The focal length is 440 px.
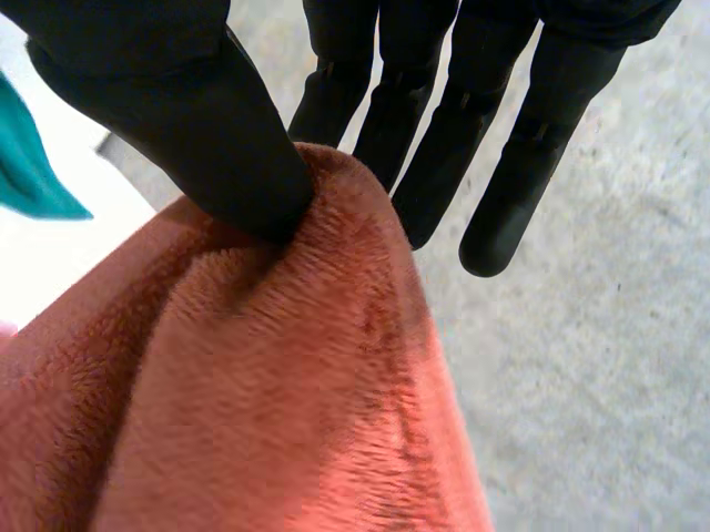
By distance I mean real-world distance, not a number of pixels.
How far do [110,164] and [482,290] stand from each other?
0.792 metres

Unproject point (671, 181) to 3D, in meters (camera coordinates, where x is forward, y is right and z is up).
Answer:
(0.612, 0.454, 0.115)

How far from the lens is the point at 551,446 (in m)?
0.635

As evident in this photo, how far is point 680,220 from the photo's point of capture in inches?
23.86

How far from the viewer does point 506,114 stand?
68.8 centimetres

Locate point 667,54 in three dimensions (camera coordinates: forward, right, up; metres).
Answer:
(0.625, 0.457, 0.300)

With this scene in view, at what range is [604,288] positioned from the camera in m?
0.629

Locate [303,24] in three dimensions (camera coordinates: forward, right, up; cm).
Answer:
(81.0, -8.9, 44.3)

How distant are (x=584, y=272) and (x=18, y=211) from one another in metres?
0.765

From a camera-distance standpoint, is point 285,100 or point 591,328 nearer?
point 591,328

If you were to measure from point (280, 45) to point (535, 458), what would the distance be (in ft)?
2.719

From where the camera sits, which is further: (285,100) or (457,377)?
(285,100)

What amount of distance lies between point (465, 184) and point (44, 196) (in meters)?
0.599

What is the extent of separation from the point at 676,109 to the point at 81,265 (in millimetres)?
835

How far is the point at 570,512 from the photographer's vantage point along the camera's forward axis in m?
0.622

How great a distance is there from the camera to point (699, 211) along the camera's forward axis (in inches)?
23.62

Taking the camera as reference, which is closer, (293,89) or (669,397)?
(669,397)

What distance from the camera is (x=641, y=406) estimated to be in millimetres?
604

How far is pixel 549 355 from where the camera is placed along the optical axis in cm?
64.5

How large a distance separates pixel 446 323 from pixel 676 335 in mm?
313

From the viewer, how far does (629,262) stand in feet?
2.039
